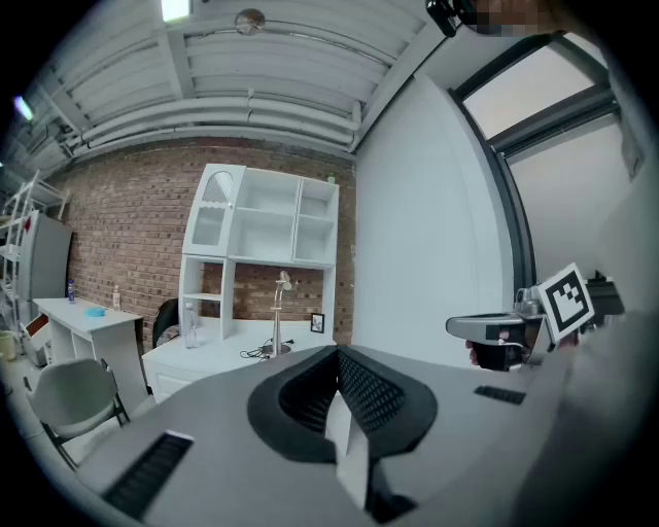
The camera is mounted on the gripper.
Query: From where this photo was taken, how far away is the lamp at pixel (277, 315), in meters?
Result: About 0.738m.
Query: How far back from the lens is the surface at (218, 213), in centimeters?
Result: About 82.6cm.
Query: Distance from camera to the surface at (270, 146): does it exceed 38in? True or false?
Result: True.
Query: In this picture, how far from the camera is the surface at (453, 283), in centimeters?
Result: About 58.8cm.
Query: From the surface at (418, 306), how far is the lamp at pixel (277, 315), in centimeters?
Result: About 74.0cm.
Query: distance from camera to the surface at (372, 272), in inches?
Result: About 47.0in.
